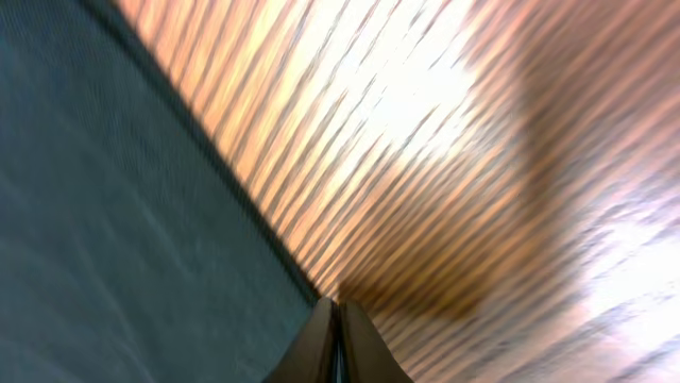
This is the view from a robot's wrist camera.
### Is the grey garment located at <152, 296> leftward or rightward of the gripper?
left

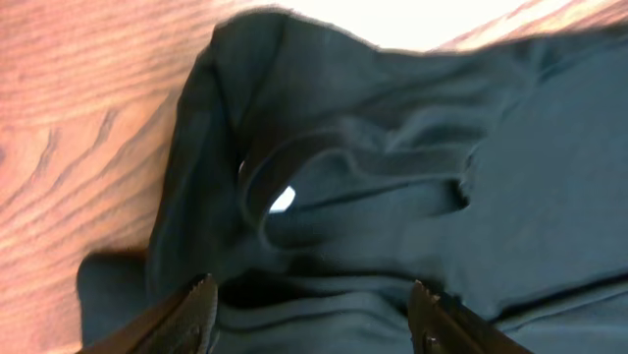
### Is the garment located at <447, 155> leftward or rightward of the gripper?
right

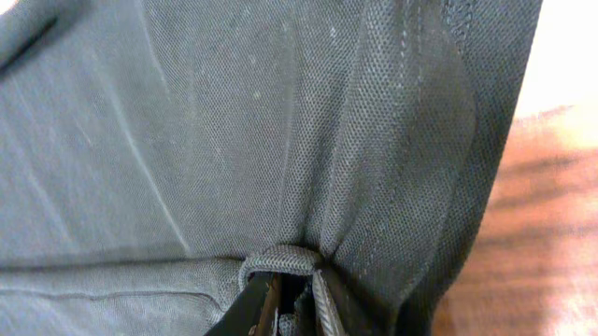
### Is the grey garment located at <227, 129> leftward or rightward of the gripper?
left

